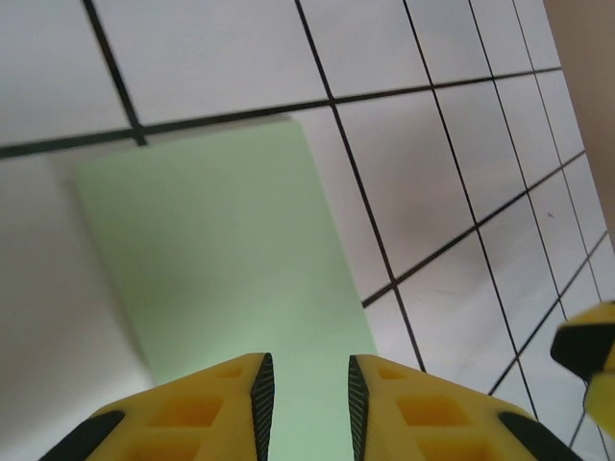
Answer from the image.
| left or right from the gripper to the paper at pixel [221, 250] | left |
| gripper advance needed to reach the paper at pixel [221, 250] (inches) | 2.3 |
